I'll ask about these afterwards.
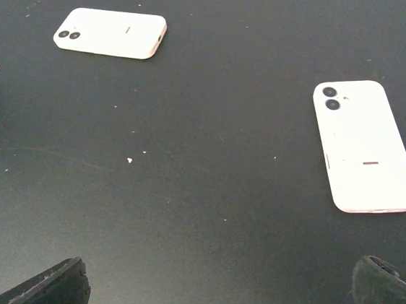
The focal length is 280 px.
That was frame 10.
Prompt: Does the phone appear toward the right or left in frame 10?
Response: right

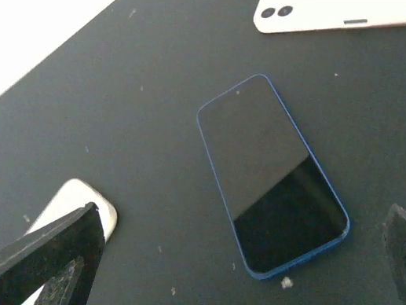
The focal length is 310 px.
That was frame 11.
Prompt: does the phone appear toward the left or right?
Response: right

